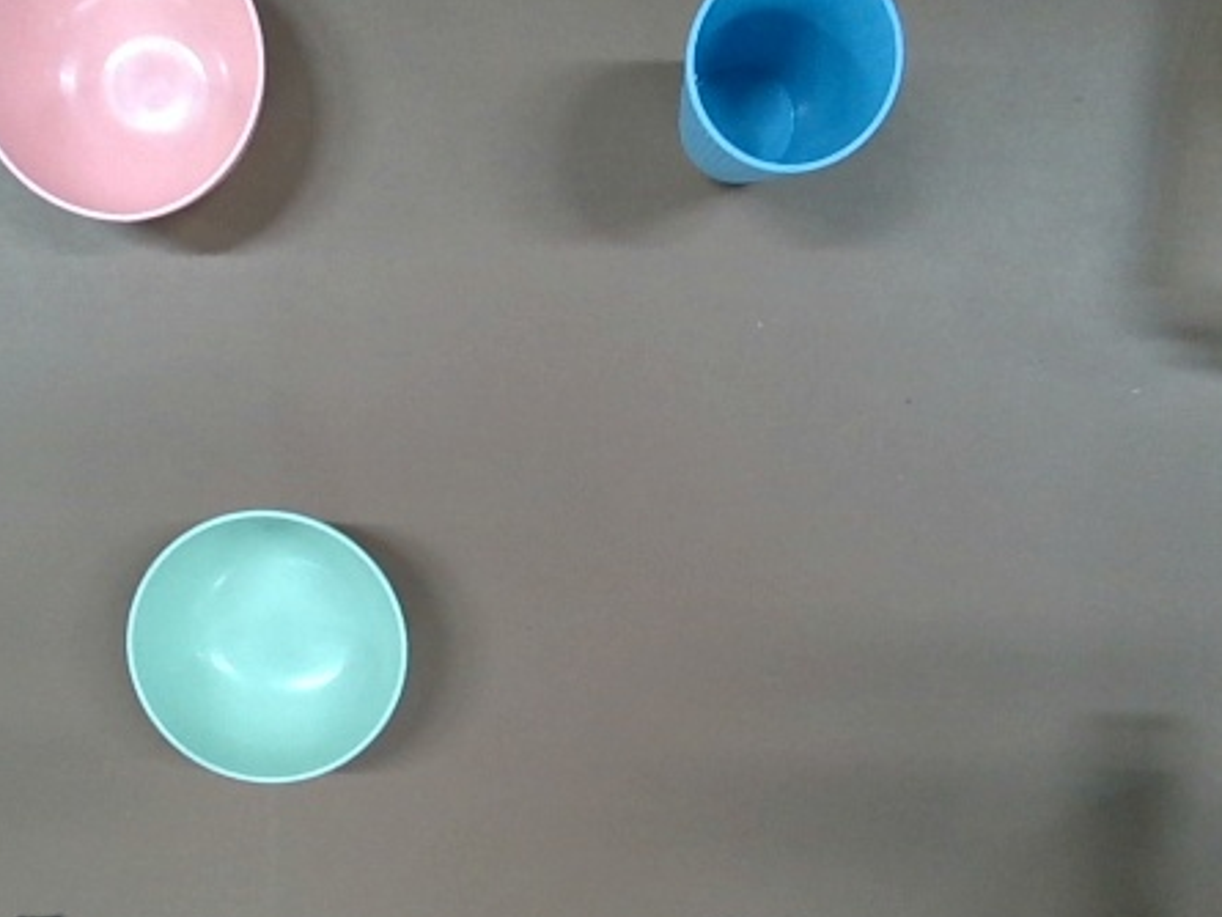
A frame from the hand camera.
Query: Suppose the image is cut in two down the middle and only the right piece is saved. Is the pink bowl seen at [111, 50] in the saved piece?
Result: no
Query: Would panning the wrist camera slightly right bring the pink bowl seen at [111, 50] nearer the image centre?
Result: no
